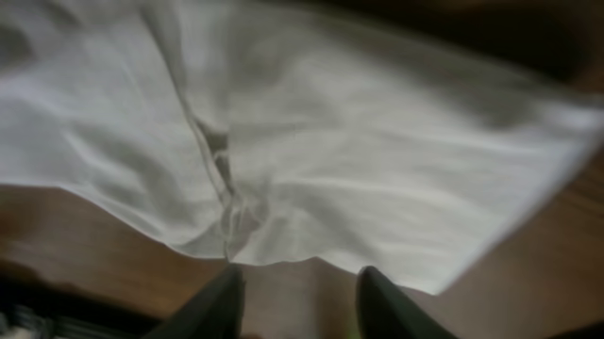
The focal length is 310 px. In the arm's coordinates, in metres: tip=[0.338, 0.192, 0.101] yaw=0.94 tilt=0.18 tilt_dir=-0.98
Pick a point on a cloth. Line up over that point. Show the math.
Cloth: pixel (284, 133)
Where the gripper would land: (309, 151)
Offset right in the picture ≈ -0.012 m
Offset up in the picture ≈ 0.012 m
Picture right, in the arm's axes = (cos(yaw), sin(yaw)) = (cos(0.94), sin(0.94)) = (0.590, 0.808)
Picture up, in the arm's axes = (-sin(yaw), cos(yaw)) = (-0.808, 0.590)
Move = offset right × picture right + offset up × picture up = -0.012 × (0.590, 0.808) + 0.012 × (-0.808, 0.590) = (-0.017, -0.003) m
Target = tip + move = (0.338, 0.192) + (-0.017, -0.003) = (0.321, 0.189) m
Distance to move = √((-0.017)² + (-0.003)²) = 0.017 m
Lined up before moving (within 0.02 m)? 0.017 < 0.02, so yes
